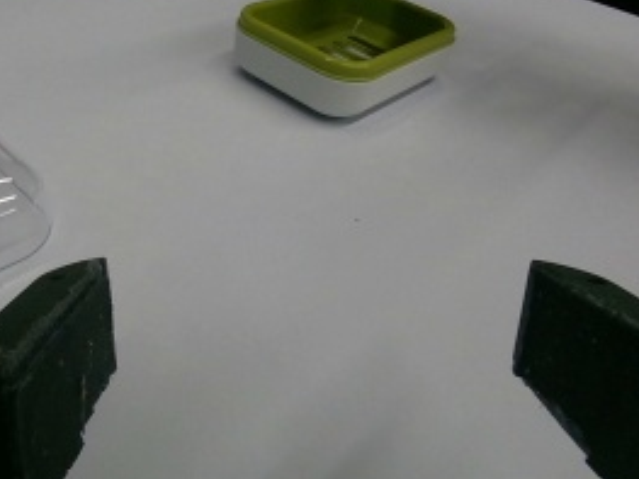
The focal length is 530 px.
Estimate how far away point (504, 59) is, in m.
0.410
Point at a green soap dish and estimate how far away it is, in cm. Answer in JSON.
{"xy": [338, 42], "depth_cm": 36.5}
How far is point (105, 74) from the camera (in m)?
0.303
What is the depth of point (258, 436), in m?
0.165
